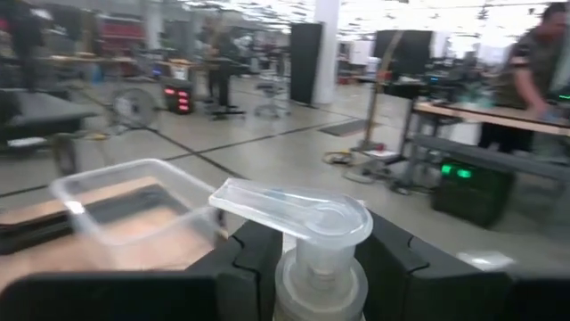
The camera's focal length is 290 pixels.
| the point at (29, 281) distance from viewpoint | 0.1 feet |
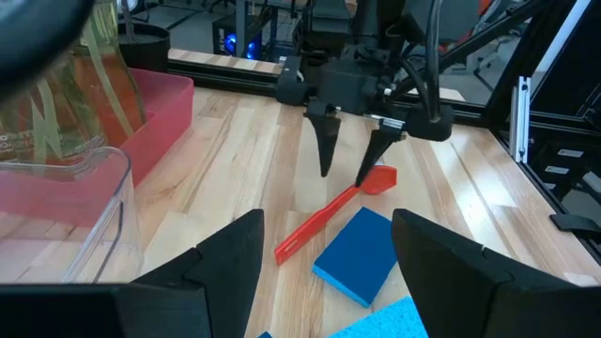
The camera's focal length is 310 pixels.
| the point at (240, 55) distance from viewpoint | 5.9 feet |
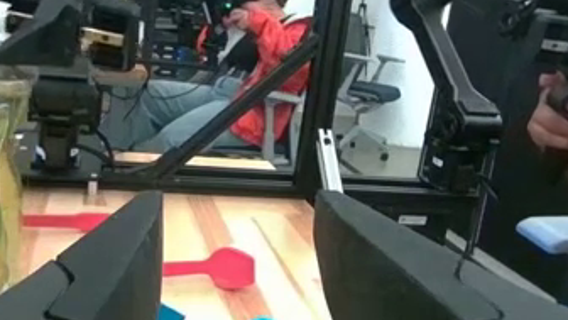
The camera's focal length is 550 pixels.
| the point at (10, 195) distance from viewpoint | 1.1 feet |
